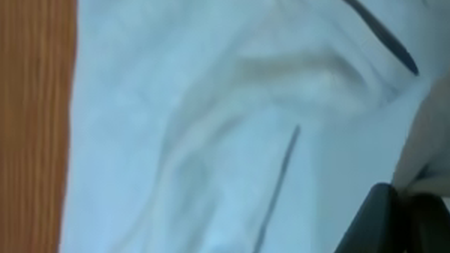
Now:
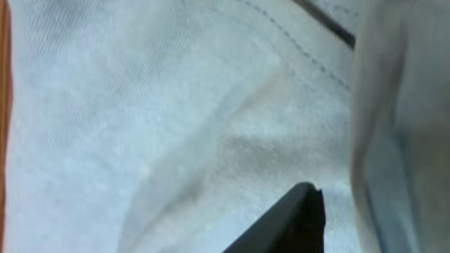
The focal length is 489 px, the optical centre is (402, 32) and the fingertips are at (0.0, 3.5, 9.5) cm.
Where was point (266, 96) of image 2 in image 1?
[266, 28]
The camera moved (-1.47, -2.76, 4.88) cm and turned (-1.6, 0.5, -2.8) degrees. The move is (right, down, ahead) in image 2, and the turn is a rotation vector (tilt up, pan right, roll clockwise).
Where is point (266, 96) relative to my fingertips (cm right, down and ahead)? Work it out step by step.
Same point in image 1: (266, 28)
Lens distortion: small
With the camera's turn undone = (266, 28) rotated by (1.6, -0.5, 2.8) degrees = (262, 8)
Disparity in y = 8 - 96 = -88 px
Pixels from centre = 8 - 32 = -24 px
Depth = (focal length * move down - pixels from centre * move ahead) / disparity = (489 * (-2.76) - (-24) * 4.88) / (-88) = (-1349.64 - (-117.12)) / (-88) = -1232.52 / (-88) = 14.0 cm
Right of the camera = (x - centre x) * depth / focal length = (266 - 402) * 14.0 / 489 = -3.9 cm
Down from the camera = (y - centre y) * depth / focal length = (96 - 32) * 14.0 / 489 = 1.8 cm
Offset = (right, down, depth) - fingertips = (-3.9, 1.8, 14.0) - (0.0, 3.5, 9.5) = (-3.9, -1.7, 4.5) cm
If I closed now, would that point be between the fingertips? no
